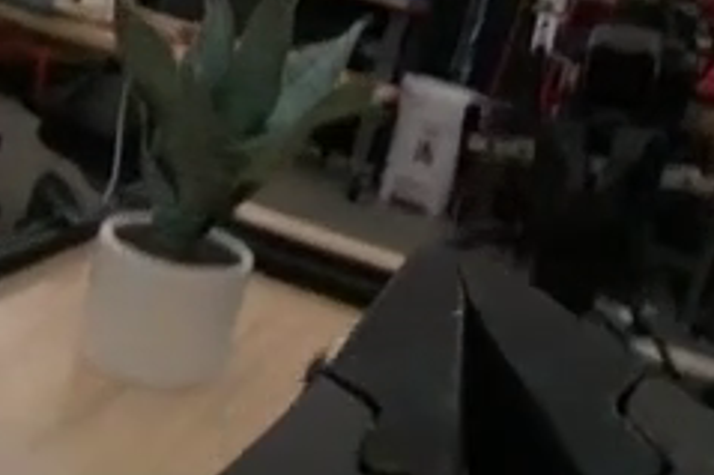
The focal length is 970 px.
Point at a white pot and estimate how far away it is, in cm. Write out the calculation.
Pixel: (159, 306)
Endpoints: (89, 286), (234, 320)
Size in the image = sqrt((234 - 89)^2 + (320 - 286)^2) = 149 px
True size: about 8.9 cm
Distance = focal length * true size / size in the image = 970 * 8.9 / 149 = 57.9 cm
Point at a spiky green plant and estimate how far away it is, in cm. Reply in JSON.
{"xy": [237, 100], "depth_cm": 57.2}
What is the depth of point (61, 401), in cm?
52.6
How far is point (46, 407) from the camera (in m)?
0.515
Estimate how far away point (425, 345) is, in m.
0.081
